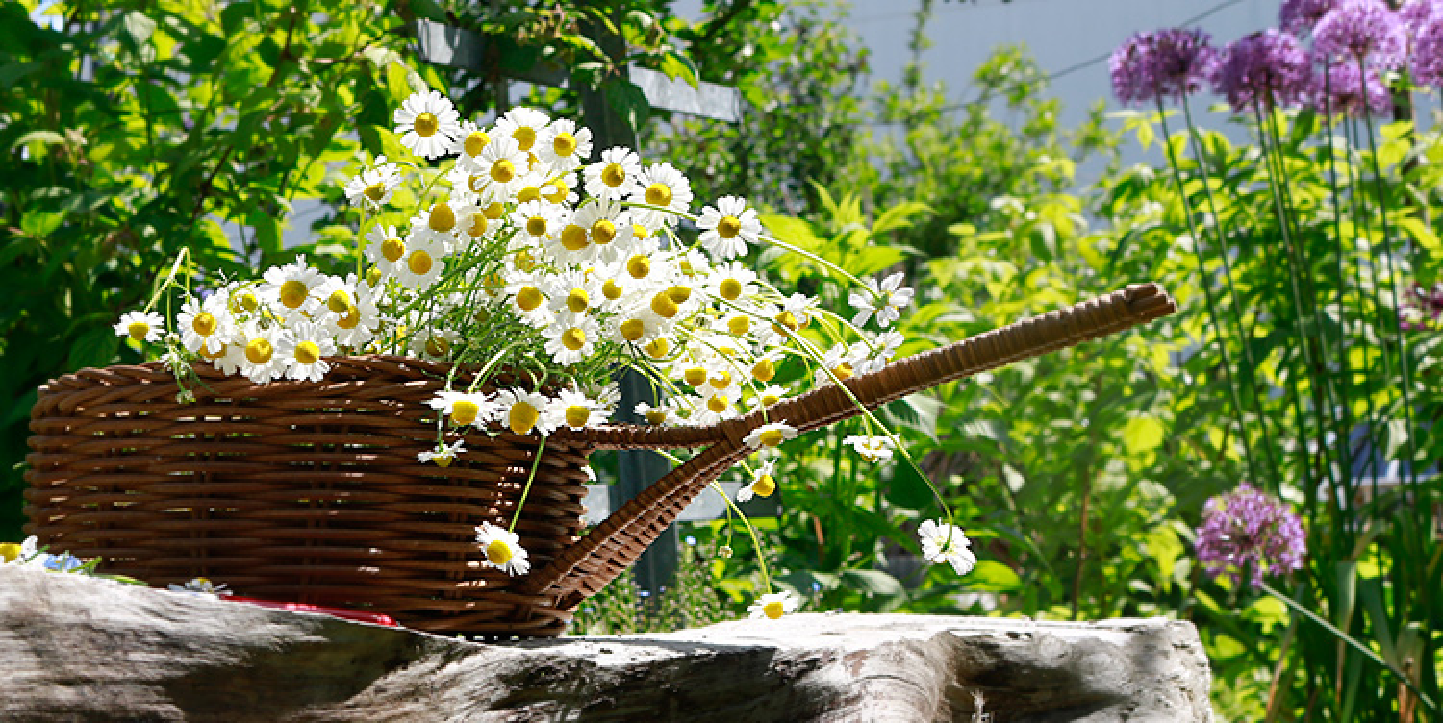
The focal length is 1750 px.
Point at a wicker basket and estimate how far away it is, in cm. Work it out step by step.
Pixel: (395, 508)
Edge pixels: (33, 516), (1172, 308)
Size in the image = √((1172 - 33)² + (516 - 308)²) = 1158 px
Actual size ≈ 44.1 cm
Depth = focal length · actual size / size in the image = 1750 · 44.1 / 1158 = 66.6 cm
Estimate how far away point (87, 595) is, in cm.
59.1
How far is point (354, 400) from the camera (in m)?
0.660
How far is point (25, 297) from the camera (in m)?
1.117
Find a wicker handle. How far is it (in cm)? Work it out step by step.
Pixel: (814, 416)
Edge pixels: (526, 589), (1149, 283)
Size in the image = √((1149 - 526)² + (589 - 283)²) = 694 px
Actual size ≈ 26.9 cm
Depth = focal length · actual size / size in the image = 1750 · 26.9 / 694 = 67.8 cm
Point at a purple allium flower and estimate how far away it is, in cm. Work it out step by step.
Pixel: (1249, 535)
Edge pixels: (1199, 527), (1307, 547)
Size in the image = √((1307 - 1199)² + (547 - 527)²) = 110 px
Actual size ≈ 7.8 cm
Depth = focal length · actual size / size in the image = 1750 · 7.8 / 110 = 124.1 cm
